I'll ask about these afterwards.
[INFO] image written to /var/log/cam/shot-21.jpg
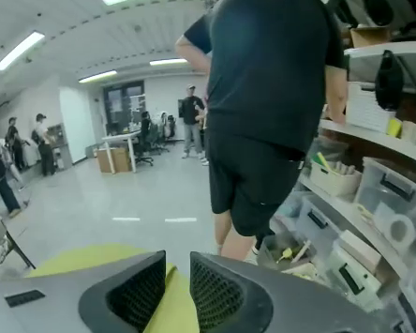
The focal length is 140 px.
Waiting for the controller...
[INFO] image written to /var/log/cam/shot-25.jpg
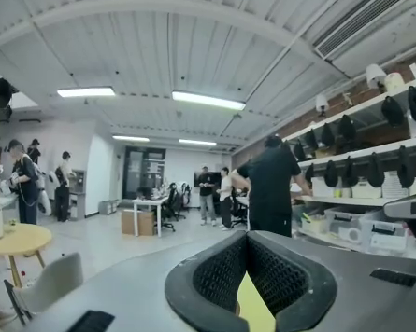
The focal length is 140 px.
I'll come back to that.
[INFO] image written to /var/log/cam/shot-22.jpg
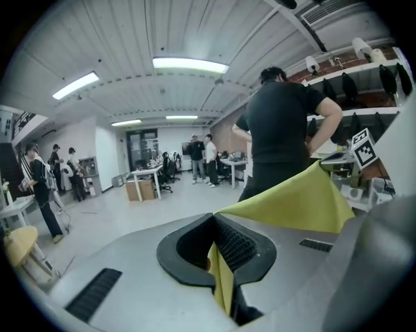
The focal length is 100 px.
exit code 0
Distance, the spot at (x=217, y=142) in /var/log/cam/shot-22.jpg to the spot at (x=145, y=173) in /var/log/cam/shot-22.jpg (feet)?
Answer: 11.4
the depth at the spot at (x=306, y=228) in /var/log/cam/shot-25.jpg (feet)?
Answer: 4.2
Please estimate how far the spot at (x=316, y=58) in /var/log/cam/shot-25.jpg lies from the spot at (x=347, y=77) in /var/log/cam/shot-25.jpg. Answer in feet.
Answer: 2.0
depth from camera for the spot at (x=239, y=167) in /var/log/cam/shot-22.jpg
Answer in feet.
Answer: 10.7
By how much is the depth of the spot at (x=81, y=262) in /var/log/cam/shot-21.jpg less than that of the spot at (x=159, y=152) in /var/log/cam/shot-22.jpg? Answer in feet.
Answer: 13.8
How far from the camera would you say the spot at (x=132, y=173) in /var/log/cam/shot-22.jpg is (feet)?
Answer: 6.3
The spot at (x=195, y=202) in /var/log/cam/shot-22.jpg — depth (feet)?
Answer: 6.6
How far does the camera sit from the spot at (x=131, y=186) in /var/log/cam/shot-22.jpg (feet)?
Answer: 6.5
